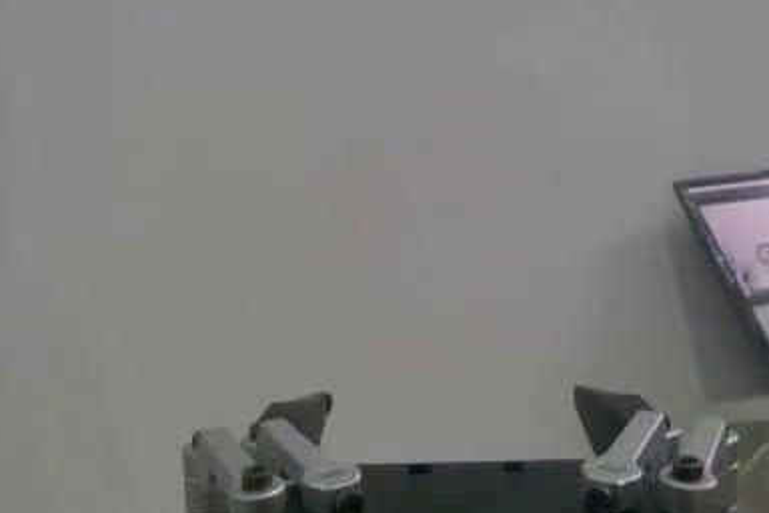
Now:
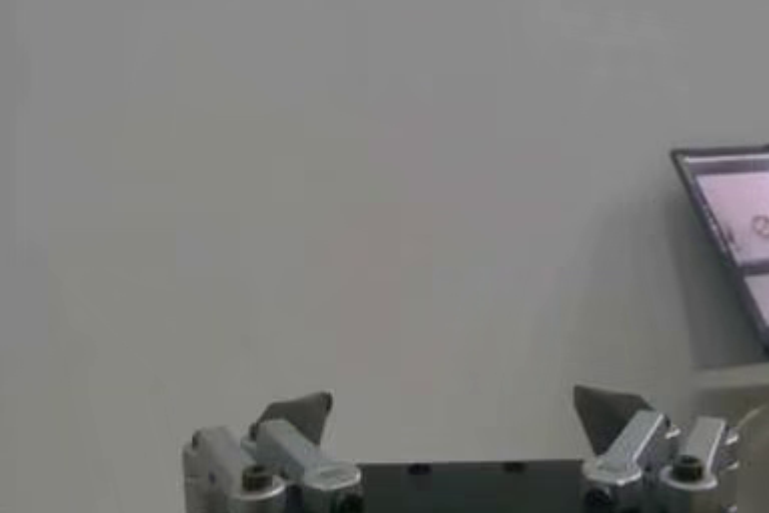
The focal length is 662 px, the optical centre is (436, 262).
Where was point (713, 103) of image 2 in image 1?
[712, 130]
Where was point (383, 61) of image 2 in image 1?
[384, 105]
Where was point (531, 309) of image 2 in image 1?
[541, 347]
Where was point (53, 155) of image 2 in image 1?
[61, 217]
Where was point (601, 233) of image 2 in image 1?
[607, 266]
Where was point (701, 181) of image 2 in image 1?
[705, 211]
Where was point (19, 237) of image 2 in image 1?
[30, 302]
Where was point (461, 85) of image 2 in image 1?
[462, 125]
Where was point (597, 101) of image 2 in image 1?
[597, 134]
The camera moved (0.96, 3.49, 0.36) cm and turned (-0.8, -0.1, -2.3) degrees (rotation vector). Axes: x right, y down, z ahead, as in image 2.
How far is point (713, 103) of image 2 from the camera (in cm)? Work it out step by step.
Match in image 1: (712, 130)
Lens distortion: small
Without the rotation = (712, 130) rotated by (0.8, 0.1, 2.3) degrees = (719, 132)
Disparity in y = 132 - 103 = 29 px
Pixels from centre = 132 - 262 = -130 px
Depth = (focal length * move down - pixels from centre * move ahead) / disparity = (662 * 3.49 - (-130) * 0.36) / 29 = (2310.38 - (-46.8)) / 29 = 2357.18 / 29 = 81.3 cm
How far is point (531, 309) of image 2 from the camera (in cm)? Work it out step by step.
Match in image 1: (541, 347)
Lens distortion: small
Without the rotation = (541, 347) rotated by (0.8, 0.1, 2.3) degrees = (539, 342)
Disparity in y = 342 - 309 = 33 px
Pixels from centre = 342 - 262 = 80 px
Depth = (focal length * move down - pixels from centre * move ahead) / disparity = (662 * 3.49 - 80 * 0.36) / 33 = (2310.38 - 28.8) / 33 = 2281.58 / 33 = 69.1 cm
